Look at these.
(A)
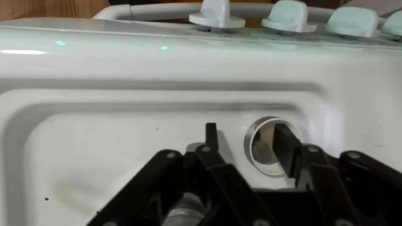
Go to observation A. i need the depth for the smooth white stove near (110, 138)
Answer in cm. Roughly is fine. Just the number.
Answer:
16
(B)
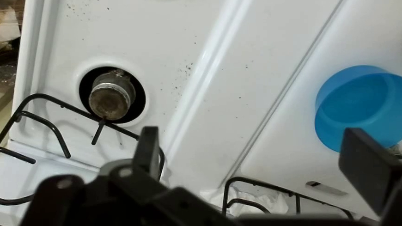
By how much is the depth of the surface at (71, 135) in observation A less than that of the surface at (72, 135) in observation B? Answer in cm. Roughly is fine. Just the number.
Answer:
39
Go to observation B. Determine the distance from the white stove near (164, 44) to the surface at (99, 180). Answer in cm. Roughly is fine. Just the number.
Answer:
35
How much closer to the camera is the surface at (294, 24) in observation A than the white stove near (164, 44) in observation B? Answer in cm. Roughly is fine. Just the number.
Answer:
26
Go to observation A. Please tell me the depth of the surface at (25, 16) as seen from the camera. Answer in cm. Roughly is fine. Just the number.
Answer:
96
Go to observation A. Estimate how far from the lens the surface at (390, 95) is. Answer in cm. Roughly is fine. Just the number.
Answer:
18
